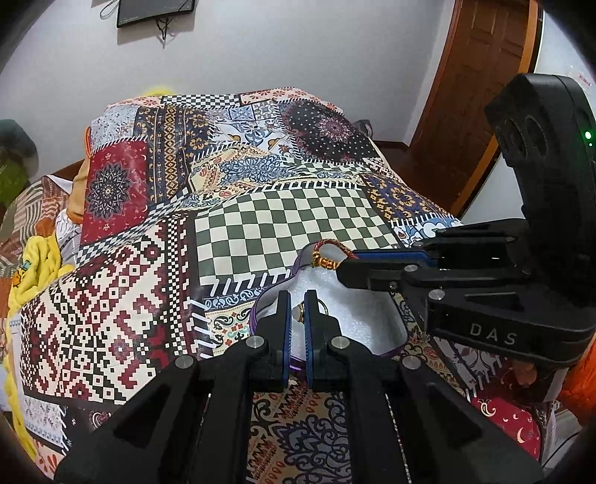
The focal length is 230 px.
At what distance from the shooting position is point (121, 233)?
300mm

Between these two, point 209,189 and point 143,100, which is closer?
point 209,189

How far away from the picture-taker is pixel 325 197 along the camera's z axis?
0.826 feet

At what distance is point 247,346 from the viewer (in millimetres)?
76

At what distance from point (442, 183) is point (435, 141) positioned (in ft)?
1.23

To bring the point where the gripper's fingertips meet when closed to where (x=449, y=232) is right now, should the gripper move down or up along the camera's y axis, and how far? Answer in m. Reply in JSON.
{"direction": "up", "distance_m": 0.040}

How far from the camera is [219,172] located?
0.35m

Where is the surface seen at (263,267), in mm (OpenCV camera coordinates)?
(-29, 23, 188)

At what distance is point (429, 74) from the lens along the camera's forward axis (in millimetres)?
1341

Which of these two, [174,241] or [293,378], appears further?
[174,241]

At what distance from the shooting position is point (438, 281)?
0.09 meters

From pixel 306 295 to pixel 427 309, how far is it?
6.0 cm

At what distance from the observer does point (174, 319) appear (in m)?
0.14

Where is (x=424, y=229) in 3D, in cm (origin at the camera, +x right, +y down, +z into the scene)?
(16.3, -1.4, 26.4)

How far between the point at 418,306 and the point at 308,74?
1.49 metres

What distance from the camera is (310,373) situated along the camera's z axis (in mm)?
70

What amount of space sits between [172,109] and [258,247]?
0.48 metres

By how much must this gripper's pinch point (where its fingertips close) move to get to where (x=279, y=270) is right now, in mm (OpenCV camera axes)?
(-16, -9, 59)

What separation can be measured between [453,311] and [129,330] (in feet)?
0.65

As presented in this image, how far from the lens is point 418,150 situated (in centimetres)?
176.7

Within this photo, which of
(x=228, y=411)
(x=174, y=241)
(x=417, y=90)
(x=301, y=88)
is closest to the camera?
(x=228, y=411)

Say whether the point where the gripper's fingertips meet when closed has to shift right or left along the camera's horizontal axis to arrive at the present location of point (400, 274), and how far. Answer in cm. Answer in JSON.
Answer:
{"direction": "right", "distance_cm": 5.2}

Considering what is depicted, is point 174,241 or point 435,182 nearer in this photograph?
point 174,241

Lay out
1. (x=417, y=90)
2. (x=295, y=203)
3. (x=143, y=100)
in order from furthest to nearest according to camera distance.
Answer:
(x=417, y=90) > (x=143, y=100) > (x=295, y=203)

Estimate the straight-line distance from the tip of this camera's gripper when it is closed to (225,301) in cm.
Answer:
6.4

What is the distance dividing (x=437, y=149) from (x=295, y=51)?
137.3 cm

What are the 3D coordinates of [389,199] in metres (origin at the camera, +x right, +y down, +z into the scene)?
(0.124, -0.055, 0.292)
